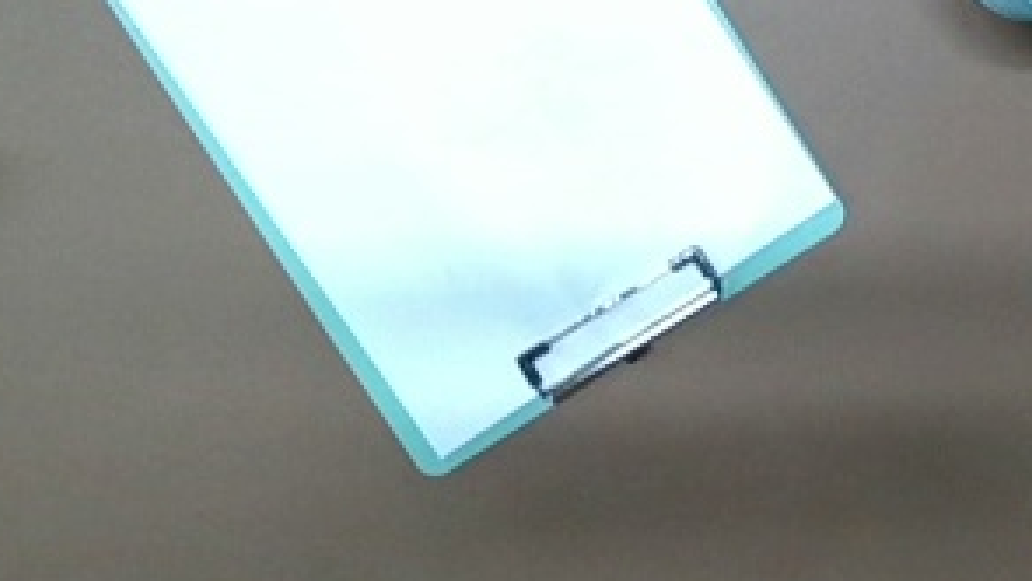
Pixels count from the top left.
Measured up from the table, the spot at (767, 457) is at 0 mm.
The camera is 592 mm above the table.
